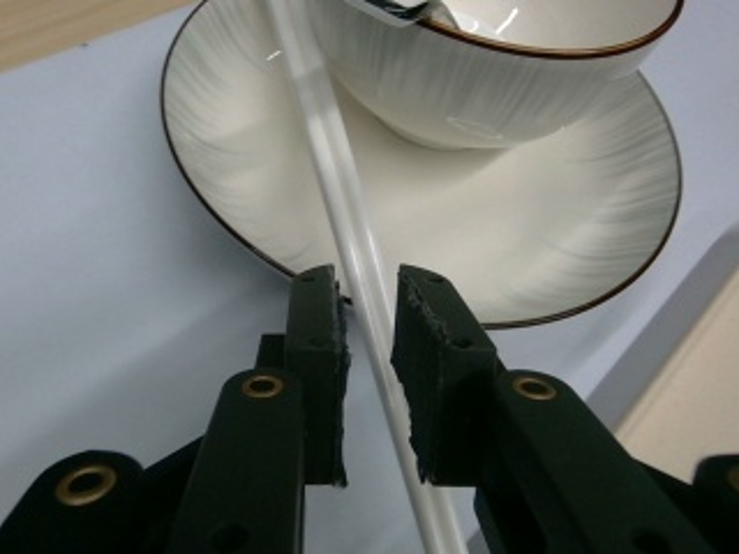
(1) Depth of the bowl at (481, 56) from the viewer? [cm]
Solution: Roughly 12.8 cm.
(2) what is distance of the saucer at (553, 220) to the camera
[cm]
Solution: It's 19.0 cm away.
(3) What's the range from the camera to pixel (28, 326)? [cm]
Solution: About 14.5 cm.
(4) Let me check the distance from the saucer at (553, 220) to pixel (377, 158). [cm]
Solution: roughly 6.9 cm
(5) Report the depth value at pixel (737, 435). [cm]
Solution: 17.1 cm.
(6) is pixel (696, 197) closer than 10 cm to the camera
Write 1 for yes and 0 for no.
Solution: 0
